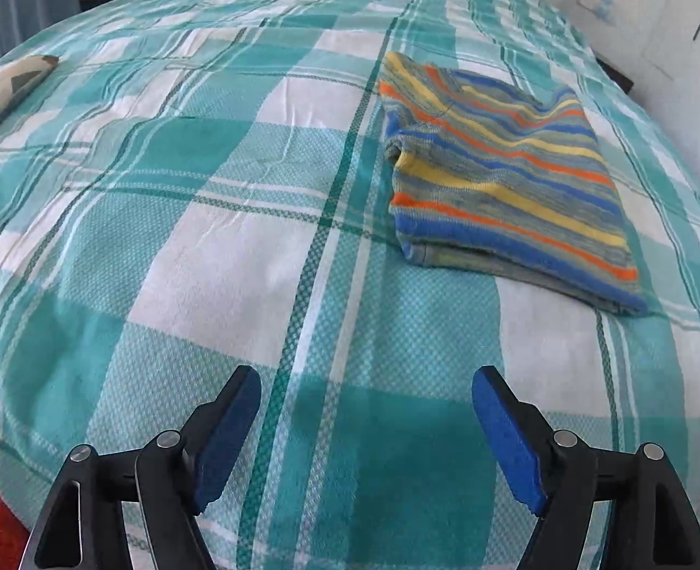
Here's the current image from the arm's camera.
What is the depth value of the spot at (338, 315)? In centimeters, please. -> 14.3
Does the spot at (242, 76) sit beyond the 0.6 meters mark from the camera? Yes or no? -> No.
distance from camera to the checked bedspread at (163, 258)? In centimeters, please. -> 14.7
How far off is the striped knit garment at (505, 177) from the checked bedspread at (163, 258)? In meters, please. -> 0.200
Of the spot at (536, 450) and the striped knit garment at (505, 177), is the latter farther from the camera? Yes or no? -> Yes.
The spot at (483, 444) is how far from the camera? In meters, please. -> 0.118
